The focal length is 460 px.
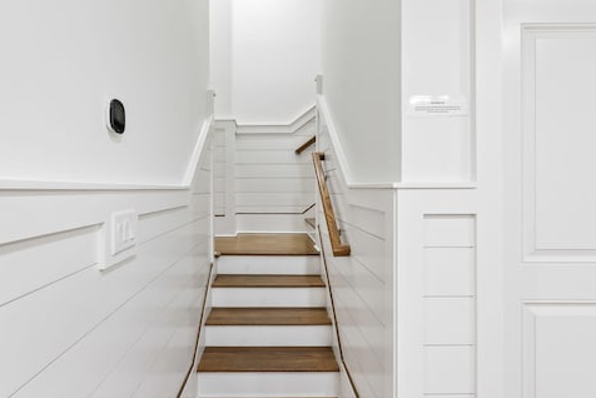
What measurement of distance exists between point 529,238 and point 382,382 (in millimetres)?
684

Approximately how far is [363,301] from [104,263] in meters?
1.13

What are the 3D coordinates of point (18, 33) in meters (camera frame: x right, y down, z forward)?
(-0.43, -0.26, 0.67)

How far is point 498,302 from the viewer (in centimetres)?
144

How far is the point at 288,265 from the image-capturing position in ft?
10.3

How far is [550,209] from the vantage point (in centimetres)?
157

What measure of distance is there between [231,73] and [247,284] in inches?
87.0

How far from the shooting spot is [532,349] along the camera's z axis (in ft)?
5.17

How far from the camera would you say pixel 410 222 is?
4.66ft

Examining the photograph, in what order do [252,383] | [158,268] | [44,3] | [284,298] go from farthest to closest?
[284,298] > [252,383] > [158,268] > [44,3]

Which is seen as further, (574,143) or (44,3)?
(574,143)

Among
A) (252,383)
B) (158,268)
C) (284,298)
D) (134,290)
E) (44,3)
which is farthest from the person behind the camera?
(284,298)

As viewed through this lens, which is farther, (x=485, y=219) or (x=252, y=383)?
(x=252, y=383)

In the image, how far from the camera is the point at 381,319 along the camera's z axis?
1.58m

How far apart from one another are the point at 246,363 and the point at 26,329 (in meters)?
1.85

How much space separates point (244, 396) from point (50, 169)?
1.92 m

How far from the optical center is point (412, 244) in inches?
55.9

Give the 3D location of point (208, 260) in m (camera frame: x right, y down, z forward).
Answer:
(-0.56, 0.38, 2.80)

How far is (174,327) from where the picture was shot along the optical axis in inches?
70.8

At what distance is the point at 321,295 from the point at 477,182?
5.46 feet

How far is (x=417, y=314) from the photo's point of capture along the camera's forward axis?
143 centimetres

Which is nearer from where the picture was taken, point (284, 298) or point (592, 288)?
point (592, 288)

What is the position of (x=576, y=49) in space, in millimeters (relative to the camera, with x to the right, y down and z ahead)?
(914, -494, 1556)
